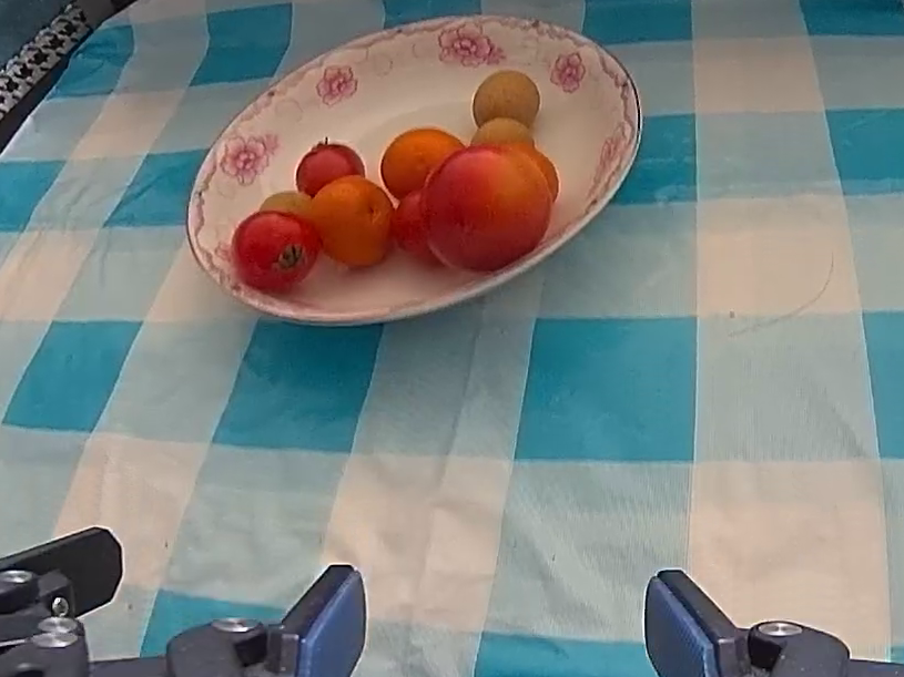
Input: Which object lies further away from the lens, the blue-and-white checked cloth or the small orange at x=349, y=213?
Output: small orange
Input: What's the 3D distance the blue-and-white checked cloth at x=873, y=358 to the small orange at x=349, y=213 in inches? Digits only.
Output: 7.3
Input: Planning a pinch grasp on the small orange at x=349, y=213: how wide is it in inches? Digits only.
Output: 1.2
